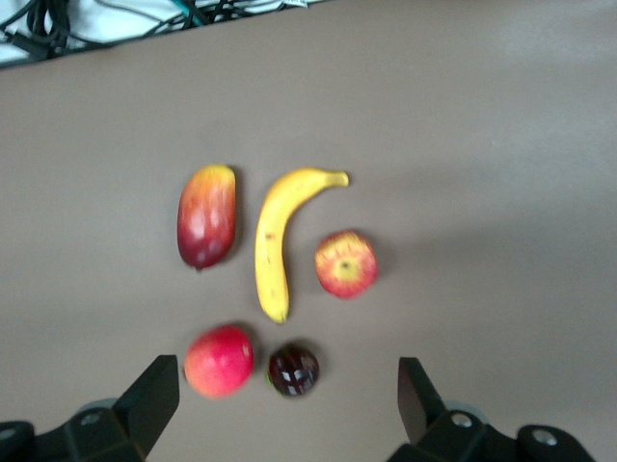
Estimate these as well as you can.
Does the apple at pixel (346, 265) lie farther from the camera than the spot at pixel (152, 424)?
yes
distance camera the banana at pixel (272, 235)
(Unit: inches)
About 16.3 in from the camera.
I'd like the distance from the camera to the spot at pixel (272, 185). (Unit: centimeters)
Estimated at 44.6 cm.
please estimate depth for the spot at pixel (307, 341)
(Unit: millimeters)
About 463 mm.
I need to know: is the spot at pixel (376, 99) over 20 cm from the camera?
yes
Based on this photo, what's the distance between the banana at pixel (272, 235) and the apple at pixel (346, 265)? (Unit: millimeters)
Straight line: 90 mm.
